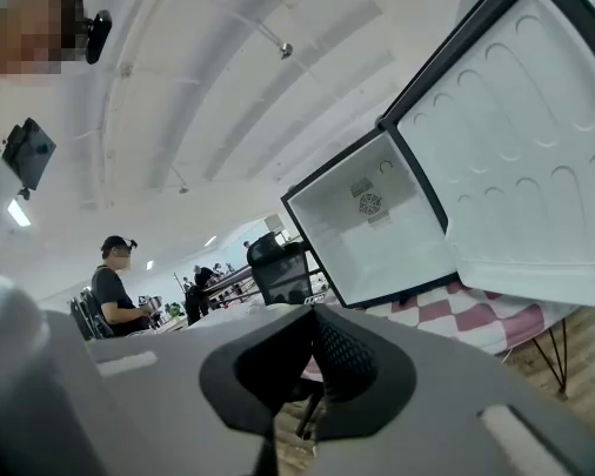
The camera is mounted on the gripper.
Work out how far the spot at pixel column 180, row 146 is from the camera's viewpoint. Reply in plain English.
Depth: 2.95m.
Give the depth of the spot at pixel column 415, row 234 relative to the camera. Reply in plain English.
It's 0.60m away.
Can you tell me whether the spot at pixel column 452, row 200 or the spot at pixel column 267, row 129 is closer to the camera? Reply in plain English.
It's the spot at pixel column 452, row 200.
